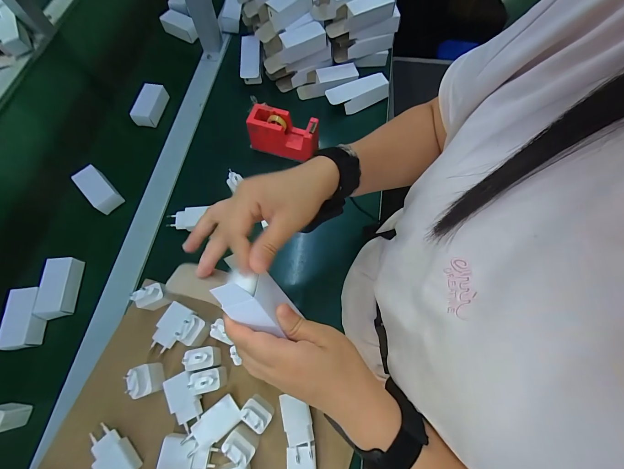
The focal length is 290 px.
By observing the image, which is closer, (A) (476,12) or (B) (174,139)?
(B) (174,139)

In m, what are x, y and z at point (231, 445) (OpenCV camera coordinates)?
(-0.099, 0.260, 0.353)

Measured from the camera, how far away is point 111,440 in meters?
0.39

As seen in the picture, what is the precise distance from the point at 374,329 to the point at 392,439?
0.393 ft

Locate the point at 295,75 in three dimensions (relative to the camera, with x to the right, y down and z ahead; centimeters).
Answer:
(-3.6, -34.9, 62.7)

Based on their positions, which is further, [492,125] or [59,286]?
[59,286]

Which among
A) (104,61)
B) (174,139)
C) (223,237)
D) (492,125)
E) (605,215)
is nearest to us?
(605,215)

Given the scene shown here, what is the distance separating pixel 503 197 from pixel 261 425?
1.211 ft

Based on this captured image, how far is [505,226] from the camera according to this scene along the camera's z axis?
167 mm

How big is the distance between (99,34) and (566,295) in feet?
3.34

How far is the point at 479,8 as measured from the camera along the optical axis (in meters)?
1.28

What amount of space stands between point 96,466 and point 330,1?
85.5 cm

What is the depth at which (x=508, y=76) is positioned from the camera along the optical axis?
0.18 m

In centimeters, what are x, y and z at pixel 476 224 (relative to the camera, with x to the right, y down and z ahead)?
(10.4, -0.6, 18.1)

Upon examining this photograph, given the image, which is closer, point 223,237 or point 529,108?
point 529,108

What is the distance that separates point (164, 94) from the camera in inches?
24.78

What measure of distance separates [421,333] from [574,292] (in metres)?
0.10

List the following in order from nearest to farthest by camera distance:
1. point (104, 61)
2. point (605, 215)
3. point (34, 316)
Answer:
point (605, 215), point (34, 316), point (104, 61)

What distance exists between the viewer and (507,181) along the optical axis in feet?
0.55

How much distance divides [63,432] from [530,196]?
23.48 inches

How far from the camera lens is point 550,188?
0.497 ft

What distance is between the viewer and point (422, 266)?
0.712ft

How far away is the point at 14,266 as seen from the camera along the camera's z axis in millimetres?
635
